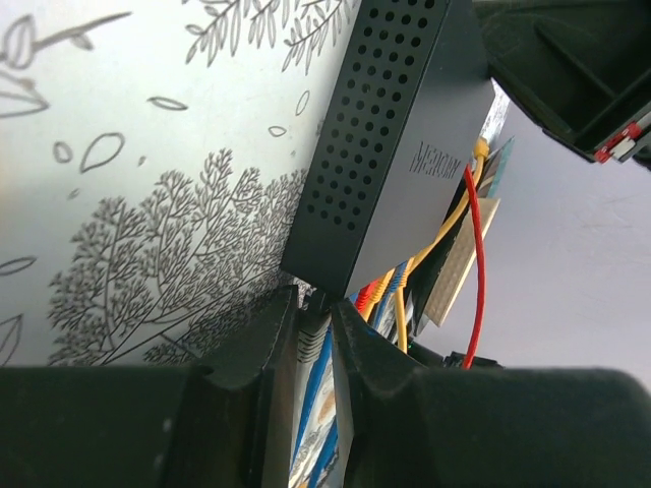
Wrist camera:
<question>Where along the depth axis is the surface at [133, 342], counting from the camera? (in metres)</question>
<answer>0.090 m</answer>
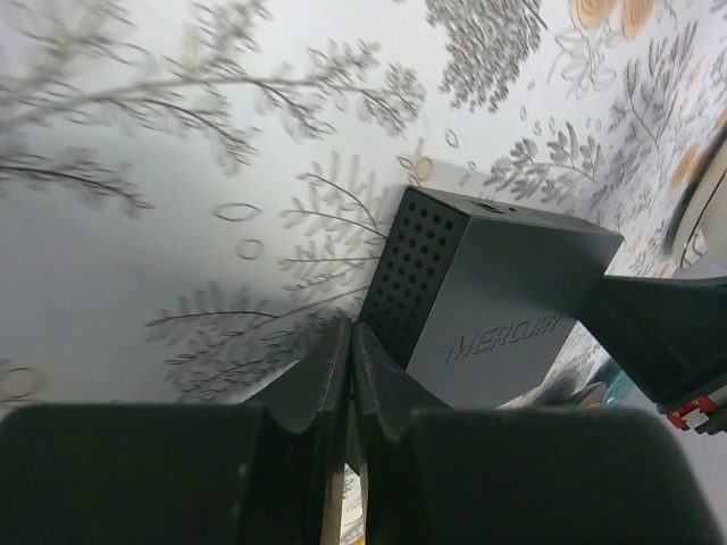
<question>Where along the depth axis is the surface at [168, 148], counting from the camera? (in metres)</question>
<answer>0.086 m</answer>
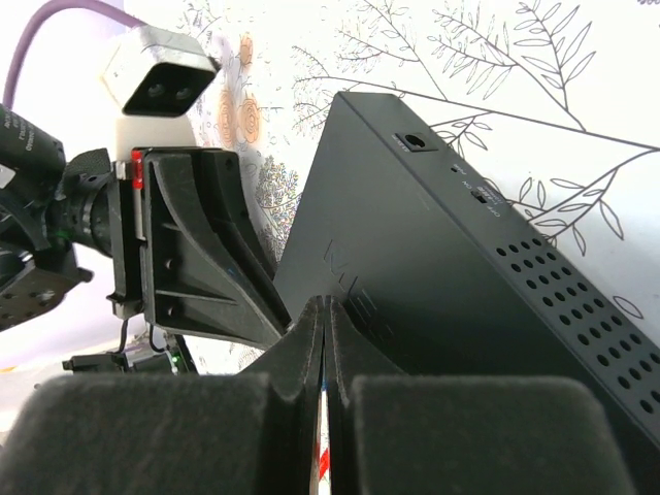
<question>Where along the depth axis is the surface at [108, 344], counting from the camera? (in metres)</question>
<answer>0.843 m</answer>
